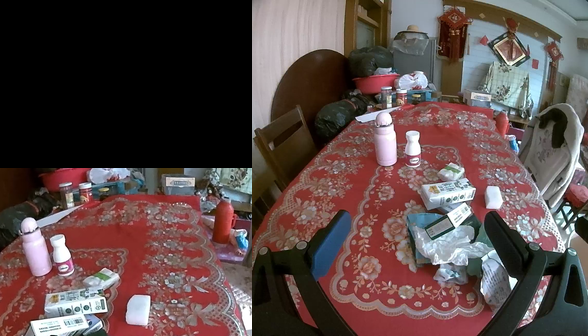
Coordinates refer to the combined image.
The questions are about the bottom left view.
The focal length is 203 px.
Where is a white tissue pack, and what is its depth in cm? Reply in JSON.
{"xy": [138, 309], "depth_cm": 37.4}
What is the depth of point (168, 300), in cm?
43.6
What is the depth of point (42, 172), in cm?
120.4
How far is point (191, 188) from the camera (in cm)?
87.0
